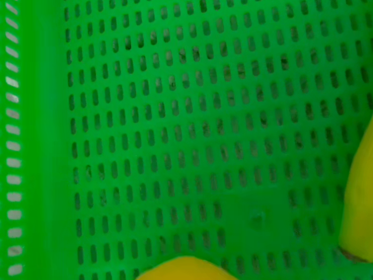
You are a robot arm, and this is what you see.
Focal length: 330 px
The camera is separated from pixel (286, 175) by 5.8 in.
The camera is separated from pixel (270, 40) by 6.2 in.
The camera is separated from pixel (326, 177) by 5.6 in.
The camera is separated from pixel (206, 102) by 6.2 in.
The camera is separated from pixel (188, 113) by 6.2 in.
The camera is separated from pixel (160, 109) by 6.2 in.
